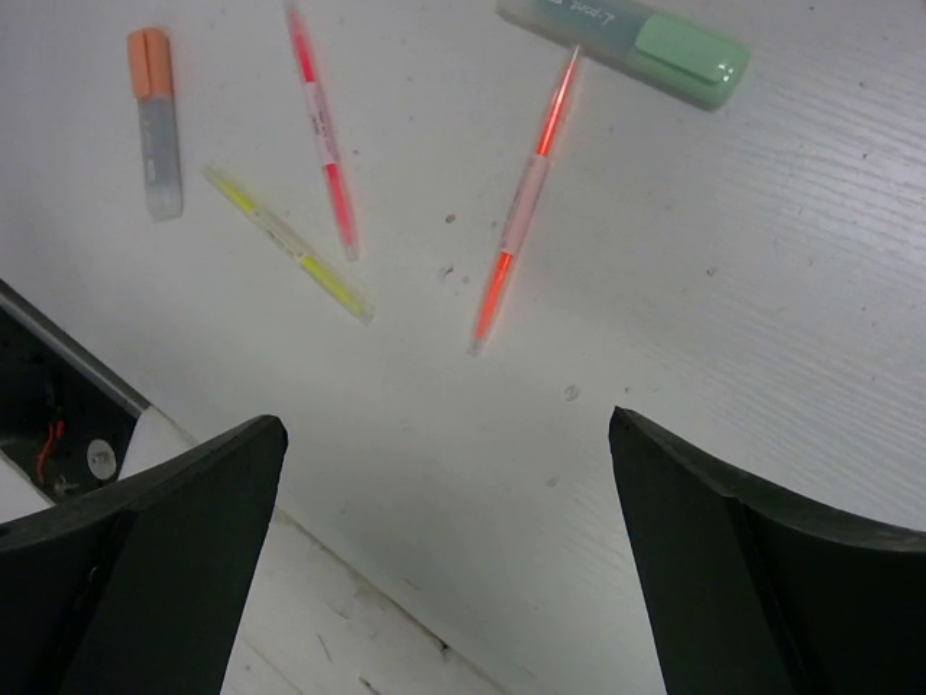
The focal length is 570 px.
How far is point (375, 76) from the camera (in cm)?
30.9
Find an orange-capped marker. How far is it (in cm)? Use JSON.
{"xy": [149, 47], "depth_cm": 35.7}
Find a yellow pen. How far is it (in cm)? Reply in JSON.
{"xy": [262, 216], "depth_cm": 34.5}
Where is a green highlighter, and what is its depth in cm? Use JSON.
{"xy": [683, 58], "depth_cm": 23.7}
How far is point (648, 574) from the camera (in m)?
0.120
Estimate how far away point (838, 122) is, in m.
0.228
